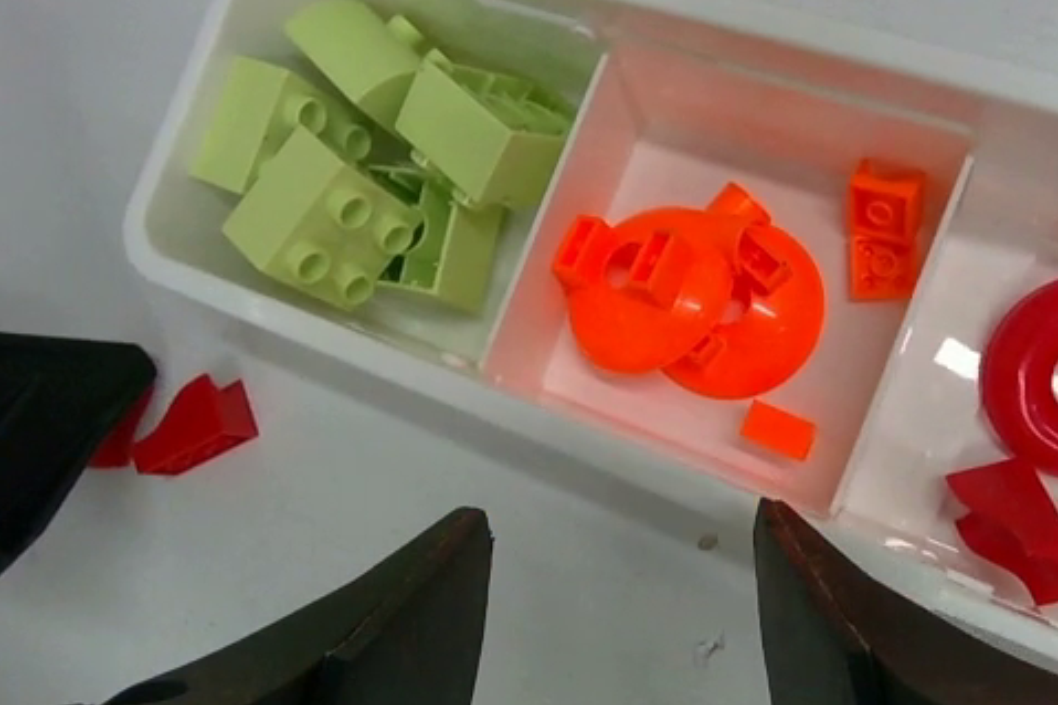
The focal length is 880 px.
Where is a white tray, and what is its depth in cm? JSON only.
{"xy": [703, 89], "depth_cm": 20.4}
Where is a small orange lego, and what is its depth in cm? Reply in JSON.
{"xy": [783, 432], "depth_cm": 20.7}
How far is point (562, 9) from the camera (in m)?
0.195
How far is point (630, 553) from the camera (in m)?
0.232
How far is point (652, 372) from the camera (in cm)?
23.1
